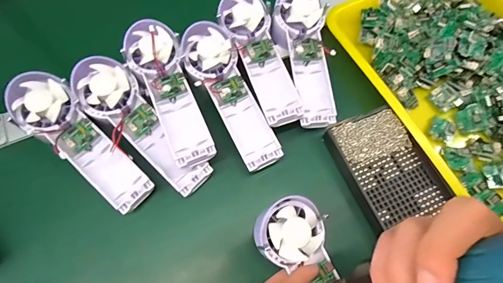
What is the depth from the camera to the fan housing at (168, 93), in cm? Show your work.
Edges: (137, 21), (207, 161)
True size across the view: about 17.0 cm
Size in the image = sqrt((207 - 137)^2 + (161 - 21)^2) = 157 px
Focal length: about 320 px
Distance = focal length * true size / size in the image = 320 * 17.0 / 157 = 34.6 cm
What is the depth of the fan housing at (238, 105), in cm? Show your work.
Edges: (193, 23), (265, 167)
True size across the view: about 17.7 cm
Size in the image = sqrt((265 - 193)^2 + (167 - 23)^2) = 161 px
Distance = focal length * true size / size in the image = 320 * 17.7 / 161 = 35.2 cm
